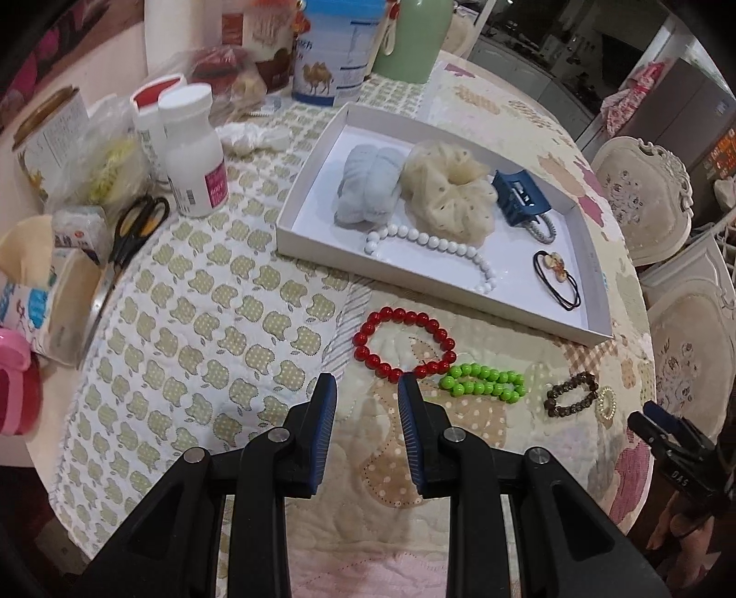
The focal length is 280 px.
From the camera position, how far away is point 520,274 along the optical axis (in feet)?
0.82

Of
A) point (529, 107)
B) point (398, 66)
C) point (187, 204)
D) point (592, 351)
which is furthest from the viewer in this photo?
point (529, 107)

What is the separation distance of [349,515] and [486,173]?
0.34 m

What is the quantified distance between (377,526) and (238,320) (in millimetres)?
168

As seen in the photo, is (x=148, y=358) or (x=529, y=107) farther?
(x=529, y=107)

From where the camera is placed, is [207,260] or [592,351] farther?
[592,351]

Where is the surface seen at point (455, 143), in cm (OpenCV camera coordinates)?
(10.4, -19.6, 28.4)

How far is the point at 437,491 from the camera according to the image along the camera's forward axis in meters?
0.07

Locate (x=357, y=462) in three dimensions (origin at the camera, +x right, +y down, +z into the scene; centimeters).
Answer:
(-0.7, 9.7, 16.1)

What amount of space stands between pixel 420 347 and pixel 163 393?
184mm

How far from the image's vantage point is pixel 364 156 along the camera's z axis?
0.695 feet

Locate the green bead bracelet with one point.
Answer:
(483, 381)

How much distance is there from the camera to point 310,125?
27.7 centimetres

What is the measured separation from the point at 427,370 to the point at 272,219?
6.63 inches

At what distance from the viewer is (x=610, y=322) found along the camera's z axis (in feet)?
0.72

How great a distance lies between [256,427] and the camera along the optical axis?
156 mm

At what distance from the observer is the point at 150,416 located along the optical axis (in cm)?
13.7

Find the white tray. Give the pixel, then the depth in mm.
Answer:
[295, 207], 209 mm

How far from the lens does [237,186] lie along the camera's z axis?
22.0 centimetres

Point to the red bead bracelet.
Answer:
(405, 343)

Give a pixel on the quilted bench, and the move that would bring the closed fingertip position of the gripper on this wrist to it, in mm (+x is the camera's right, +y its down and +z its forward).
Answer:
(207, 322), offset (-110, -25, 41)
